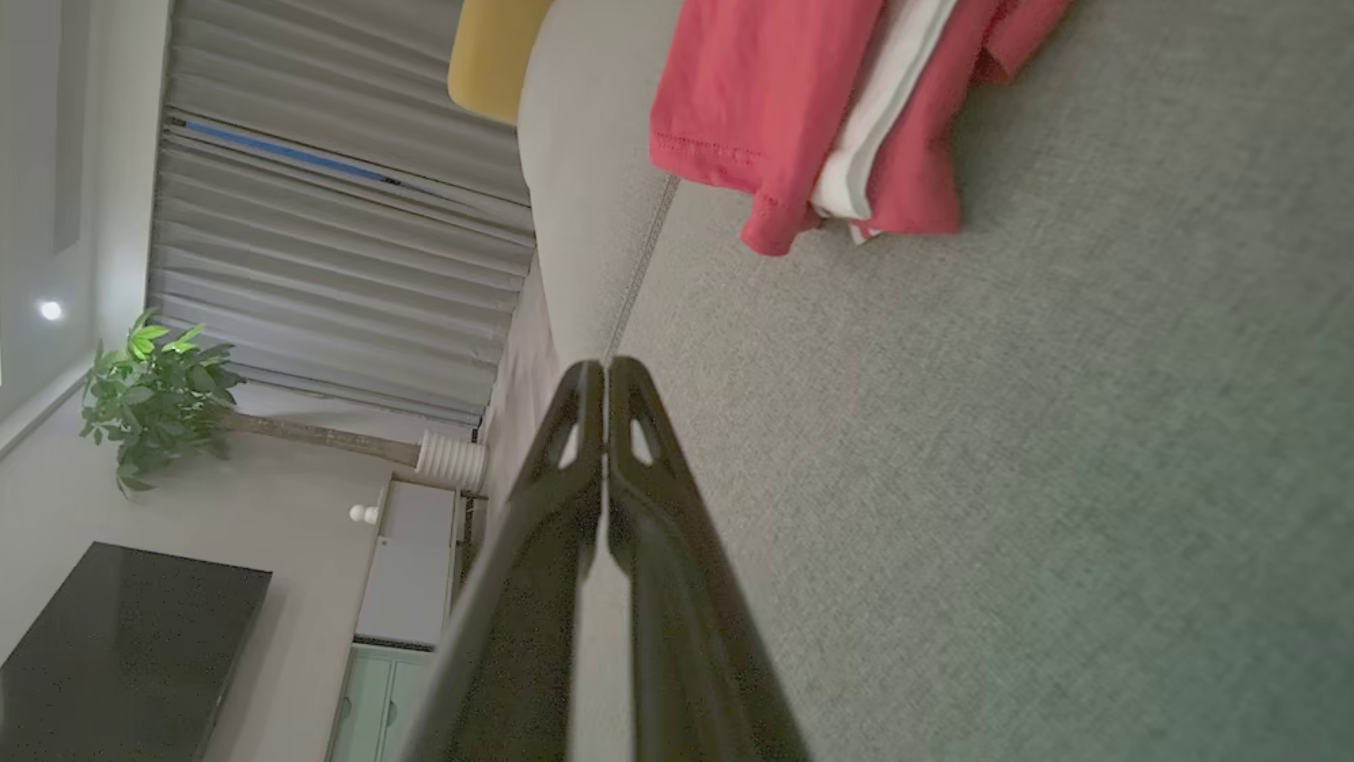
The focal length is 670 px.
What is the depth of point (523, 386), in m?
3.109
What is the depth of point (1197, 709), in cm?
10.4
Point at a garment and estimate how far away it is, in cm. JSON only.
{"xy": [769, 44], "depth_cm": 22.6}
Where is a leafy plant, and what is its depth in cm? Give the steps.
Position in the image: (159, 404)
Edge pixels: (141, 490), (173, 340)
Apparent size = √((173 − 141)² + (490 − 340)²) = 153 px
Real size ≈ 72.1 cm
Distance from the camera = focal length × real size ÷ apparent size = 670 × 72.1 ÷ 153 = 315.7 cm
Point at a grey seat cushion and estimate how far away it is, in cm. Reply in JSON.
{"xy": [600, 189], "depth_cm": 68.5}
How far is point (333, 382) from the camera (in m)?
4.105
